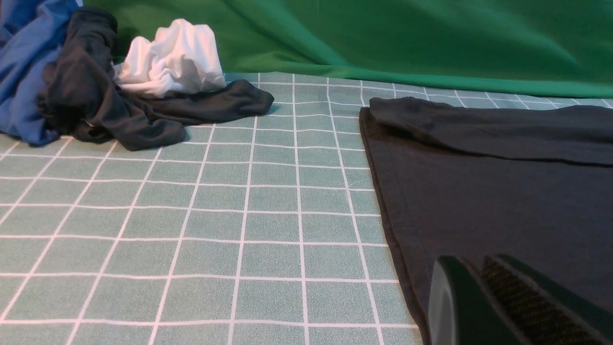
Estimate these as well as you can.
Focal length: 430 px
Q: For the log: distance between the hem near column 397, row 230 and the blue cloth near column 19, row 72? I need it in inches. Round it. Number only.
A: 16
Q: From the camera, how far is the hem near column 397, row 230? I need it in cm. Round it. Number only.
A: 37
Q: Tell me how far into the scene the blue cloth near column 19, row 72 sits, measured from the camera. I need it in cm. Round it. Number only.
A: 44
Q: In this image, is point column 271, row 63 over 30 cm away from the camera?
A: yes
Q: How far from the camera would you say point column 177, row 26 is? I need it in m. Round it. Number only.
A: 0.52
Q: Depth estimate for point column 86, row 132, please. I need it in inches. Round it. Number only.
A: 18
